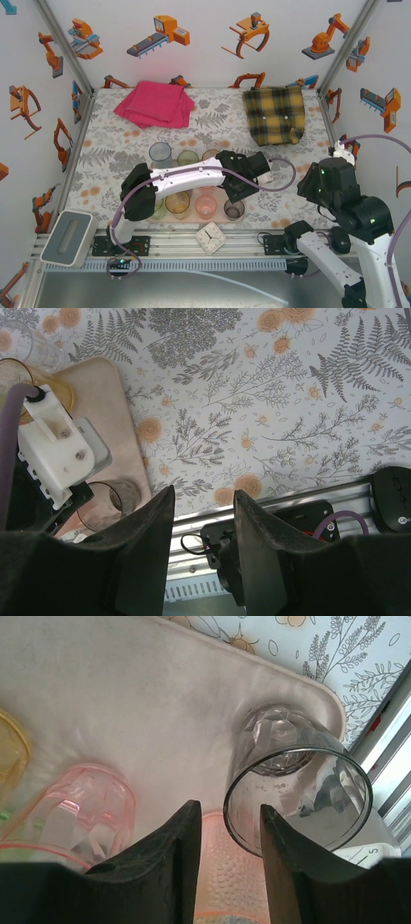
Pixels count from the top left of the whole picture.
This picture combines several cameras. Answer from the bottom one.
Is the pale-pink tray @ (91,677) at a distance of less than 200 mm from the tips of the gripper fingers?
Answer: Yes.
